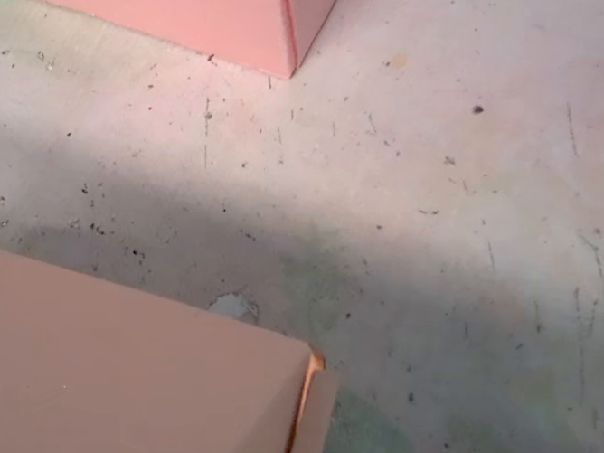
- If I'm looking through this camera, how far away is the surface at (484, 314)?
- 20.3 centimeters.
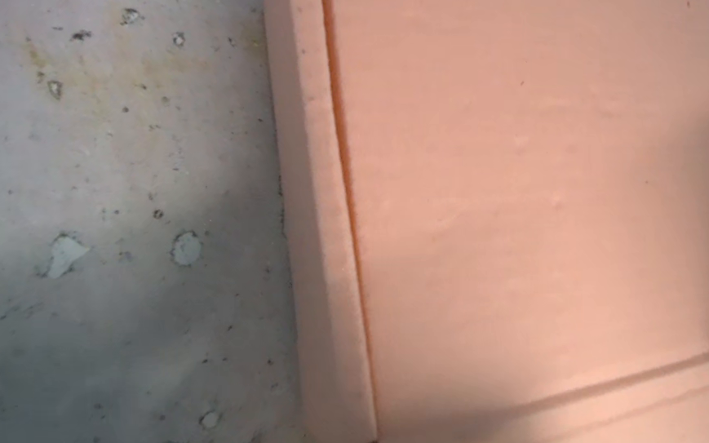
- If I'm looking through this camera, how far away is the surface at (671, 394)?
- 12.3 centimeters.
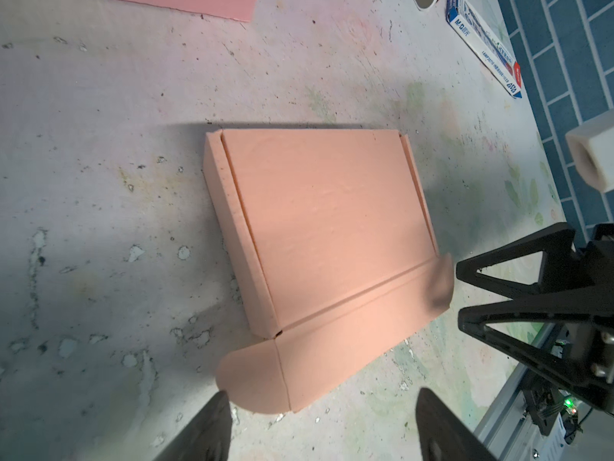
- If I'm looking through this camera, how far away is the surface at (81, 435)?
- 11.9 centimeters.
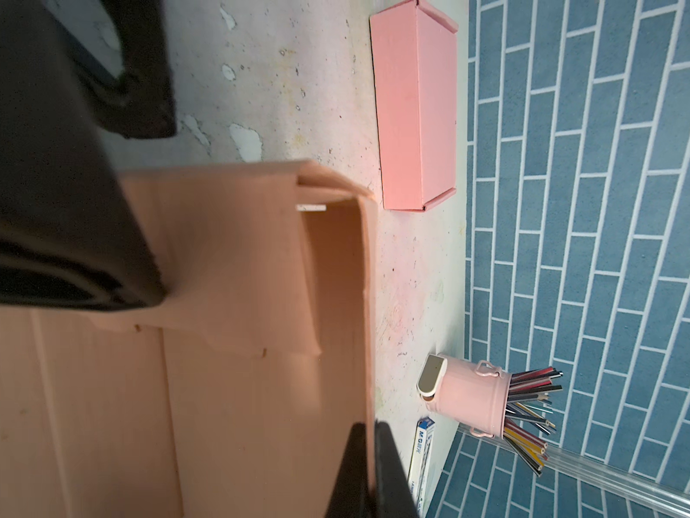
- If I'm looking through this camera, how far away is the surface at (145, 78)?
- 8.6 centimeters.
